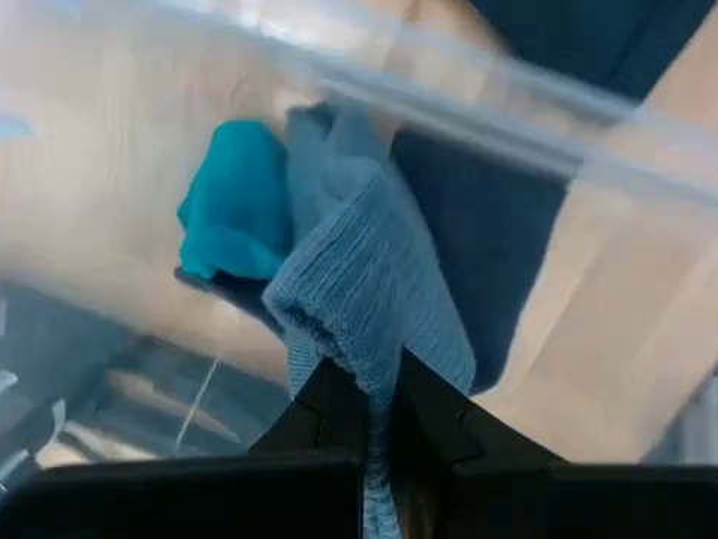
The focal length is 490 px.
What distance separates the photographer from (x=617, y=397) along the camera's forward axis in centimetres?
29.3

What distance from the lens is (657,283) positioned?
0.27 meters

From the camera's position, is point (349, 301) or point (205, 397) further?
point (205, 397)

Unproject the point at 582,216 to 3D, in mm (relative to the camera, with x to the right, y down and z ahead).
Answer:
(114, -27, 256)

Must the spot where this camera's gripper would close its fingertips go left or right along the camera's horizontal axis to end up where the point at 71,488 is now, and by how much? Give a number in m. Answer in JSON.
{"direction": "left", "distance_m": 0.023}

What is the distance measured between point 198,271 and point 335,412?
0.16 m

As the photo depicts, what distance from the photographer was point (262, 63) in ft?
0.79

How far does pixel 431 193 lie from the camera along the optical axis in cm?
25.3

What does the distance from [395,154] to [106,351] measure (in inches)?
8.14

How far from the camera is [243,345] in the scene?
1.004ft

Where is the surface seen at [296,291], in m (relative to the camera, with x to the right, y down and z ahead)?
(-0.012, 0.004, 0.088)

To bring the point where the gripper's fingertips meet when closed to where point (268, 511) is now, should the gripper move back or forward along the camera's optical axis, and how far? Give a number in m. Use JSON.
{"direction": "back", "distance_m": 0.075}

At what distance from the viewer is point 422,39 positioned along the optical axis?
232 millimetres

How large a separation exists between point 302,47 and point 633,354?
244 millimetres

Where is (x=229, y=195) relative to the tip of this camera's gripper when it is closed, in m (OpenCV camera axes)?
(-0.060, -0.053, 0.103)

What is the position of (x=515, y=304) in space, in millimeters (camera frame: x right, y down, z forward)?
(85, 19, 273)

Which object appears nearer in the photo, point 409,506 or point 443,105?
point 409,506

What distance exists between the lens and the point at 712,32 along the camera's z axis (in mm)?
222

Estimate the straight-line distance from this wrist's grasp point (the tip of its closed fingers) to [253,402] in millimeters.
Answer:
226

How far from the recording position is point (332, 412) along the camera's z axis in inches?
2.82

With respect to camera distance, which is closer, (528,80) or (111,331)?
(528,80)

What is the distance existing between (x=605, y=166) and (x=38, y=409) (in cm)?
30.4

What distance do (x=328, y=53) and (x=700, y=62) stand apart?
16.8 centimetres

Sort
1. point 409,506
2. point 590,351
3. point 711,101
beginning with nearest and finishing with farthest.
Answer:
point 409,506
point 711,101
point 590,351

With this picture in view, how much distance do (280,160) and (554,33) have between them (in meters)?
0.14

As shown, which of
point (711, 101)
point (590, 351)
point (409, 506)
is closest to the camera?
point (409, 506)

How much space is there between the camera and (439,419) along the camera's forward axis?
7.0cm
